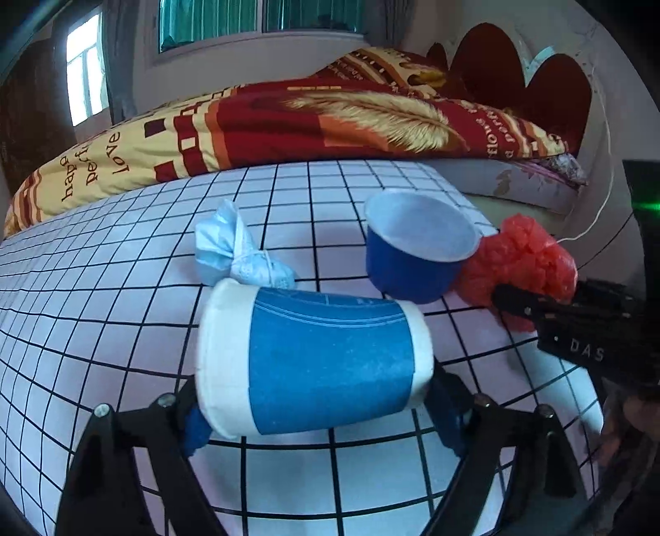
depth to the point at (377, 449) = 10.4 cm
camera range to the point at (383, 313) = 9.4 cm
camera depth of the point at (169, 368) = 13.2 cm
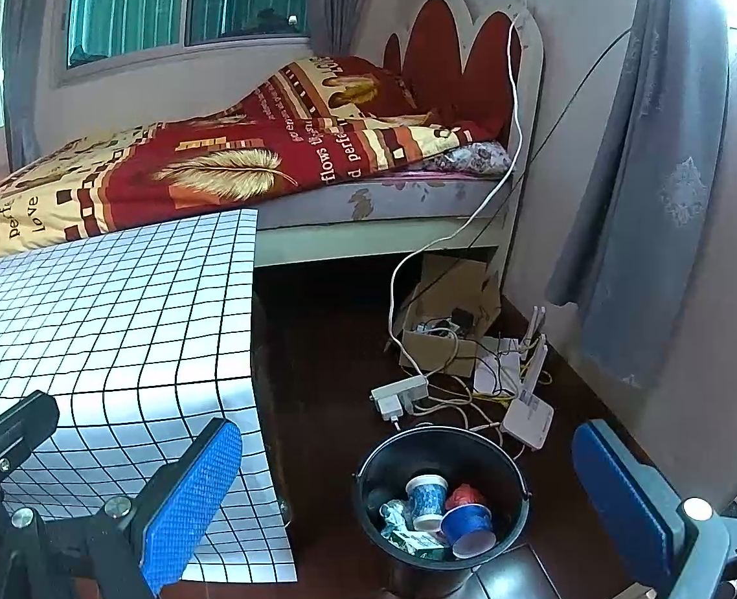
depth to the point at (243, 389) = 38.8 cm
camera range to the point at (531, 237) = 104.6 cm
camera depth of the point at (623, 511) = 7.0 cm
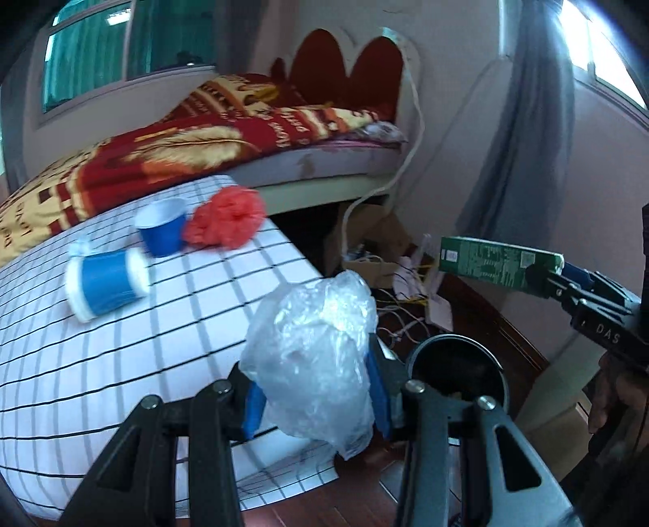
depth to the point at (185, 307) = 21.4 cm
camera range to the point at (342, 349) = 9.3 cm
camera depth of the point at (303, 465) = 26.5 cm
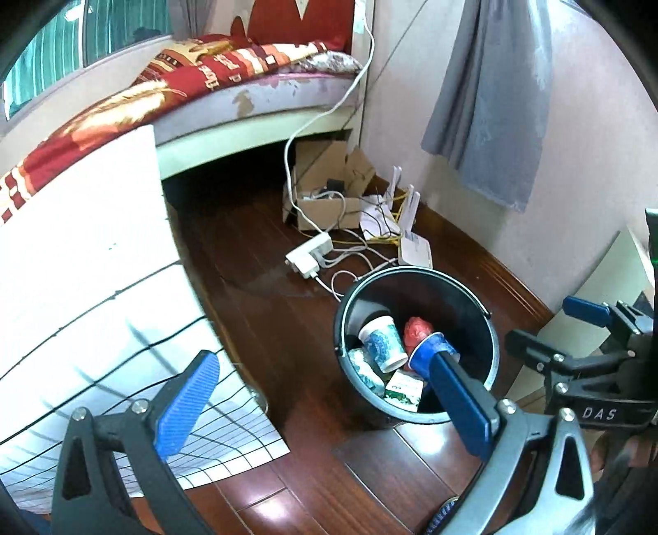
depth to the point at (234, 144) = 60.5 cm
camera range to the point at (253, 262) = 70.4 cm
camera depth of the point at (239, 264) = 69.8 cm
